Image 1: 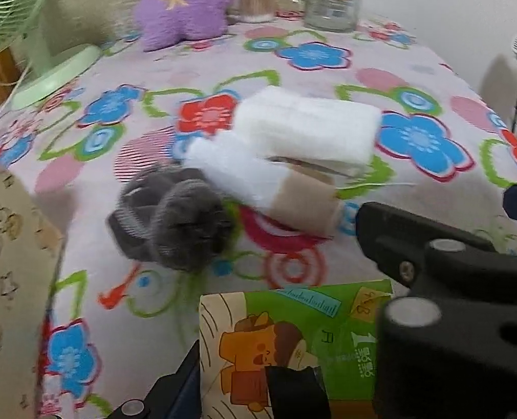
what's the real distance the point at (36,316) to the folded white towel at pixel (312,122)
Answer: approximately 7.6 in
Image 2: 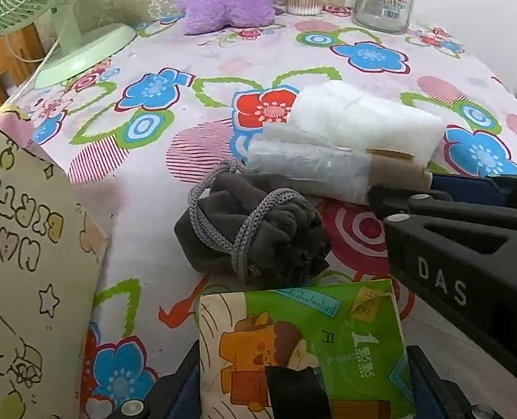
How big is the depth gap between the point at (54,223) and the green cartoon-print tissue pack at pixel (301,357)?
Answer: approximately 0.9 in
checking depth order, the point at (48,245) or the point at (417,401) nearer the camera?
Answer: the point at (417,401)
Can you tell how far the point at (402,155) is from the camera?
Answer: approximately 5.9 in
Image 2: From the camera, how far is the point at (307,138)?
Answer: approximately 6.6 in
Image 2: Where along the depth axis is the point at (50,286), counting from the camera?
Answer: approximately 4.2 in
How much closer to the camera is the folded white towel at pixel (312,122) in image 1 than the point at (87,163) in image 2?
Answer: 1.2 in
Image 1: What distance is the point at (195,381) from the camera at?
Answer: approximately 3.4 in
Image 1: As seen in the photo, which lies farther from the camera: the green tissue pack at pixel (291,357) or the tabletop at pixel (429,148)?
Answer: the tabletop
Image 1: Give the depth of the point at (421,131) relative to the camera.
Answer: approximately 8.7 in
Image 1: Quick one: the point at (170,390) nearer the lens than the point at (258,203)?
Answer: yes
